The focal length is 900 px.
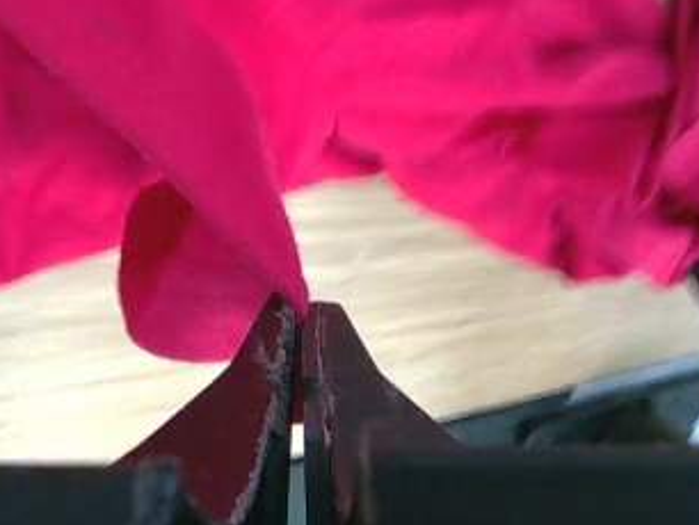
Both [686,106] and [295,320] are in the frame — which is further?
[686,106]

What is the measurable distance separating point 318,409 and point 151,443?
19mm

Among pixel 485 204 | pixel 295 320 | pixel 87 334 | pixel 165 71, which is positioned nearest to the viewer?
pixel 295 320

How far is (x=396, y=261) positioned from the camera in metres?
0.39

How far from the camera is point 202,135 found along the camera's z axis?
0.20m

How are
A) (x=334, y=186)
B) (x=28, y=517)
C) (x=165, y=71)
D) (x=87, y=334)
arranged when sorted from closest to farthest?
(x=28, y=517), (x=165, y=71), (x=87, y=334), (x=334, y=186)

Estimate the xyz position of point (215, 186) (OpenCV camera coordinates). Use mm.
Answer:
(-28, -16, 187)

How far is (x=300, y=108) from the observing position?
279 millimetres

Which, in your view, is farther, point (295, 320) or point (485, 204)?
point (485, 204)

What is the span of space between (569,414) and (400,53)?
32.9 cm

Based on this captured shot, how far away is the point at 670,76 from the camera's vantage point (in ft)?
1.25

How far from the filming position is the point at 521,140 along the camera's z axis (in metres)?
0.36

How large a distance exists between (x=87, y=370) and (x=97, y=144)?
9.8 cm

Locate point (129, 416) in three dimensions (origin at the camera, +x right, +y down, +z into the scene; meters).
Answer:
(-0.086, 0.060, 0.352)

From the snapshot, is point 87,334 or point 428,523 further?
point 87,334

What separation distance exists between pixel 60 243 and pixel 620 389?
407mm

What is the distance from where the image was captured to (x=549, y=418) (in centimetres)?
54.3

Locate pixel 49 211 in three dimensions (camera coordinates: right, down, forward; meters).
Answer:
(-0.092, -0.016, 0.272)

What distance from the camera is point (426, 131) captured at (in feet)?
1.06

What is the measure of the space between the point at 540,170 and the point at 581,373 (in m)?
0.20

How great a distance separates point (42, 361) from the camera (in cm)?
31.4

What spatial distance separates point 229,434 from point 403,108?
22.6 cm

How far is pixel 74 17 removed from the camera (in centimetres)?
22.0
